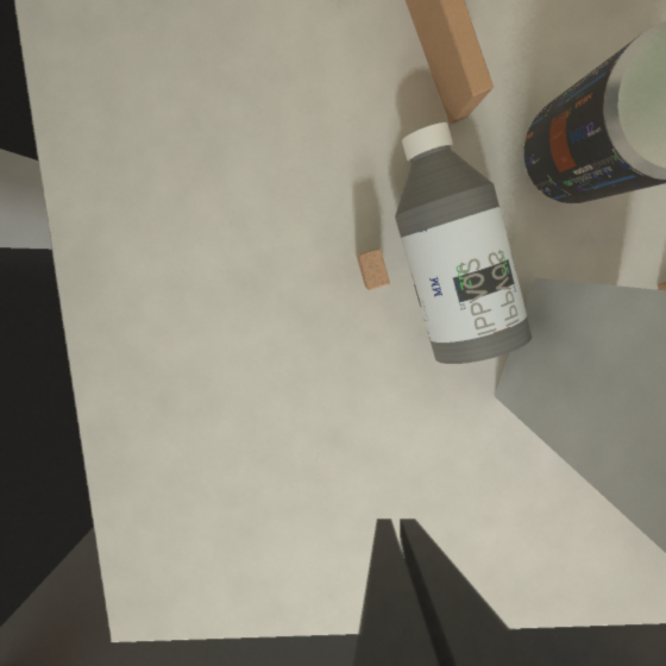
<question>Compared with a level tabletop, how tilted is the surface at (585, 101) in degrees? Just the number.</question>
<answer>90</answer>
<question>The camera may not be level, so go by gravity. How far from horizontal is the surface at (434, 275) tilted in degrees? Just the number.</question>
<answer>43</answer>
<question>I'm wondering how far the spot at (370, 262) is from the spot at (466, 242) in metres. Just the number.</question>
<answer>0.059</answer>
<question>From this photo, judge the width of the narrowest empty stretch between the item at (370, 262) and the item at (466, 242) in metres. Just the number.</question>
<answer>0.016</answer>
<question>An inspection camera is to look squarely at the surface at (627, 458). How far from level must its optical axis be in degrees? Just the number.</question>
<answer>0</answer>
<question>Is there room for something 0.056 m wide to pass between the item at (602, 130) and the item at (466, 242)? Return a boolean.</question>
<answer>False</answer>
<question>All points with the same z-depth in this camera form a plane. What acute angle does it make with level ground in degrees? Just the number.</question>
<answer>9</answer>
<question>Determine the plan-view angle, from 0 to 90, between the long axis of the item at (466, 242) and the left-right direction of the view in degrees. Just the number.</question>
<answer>73</answer>
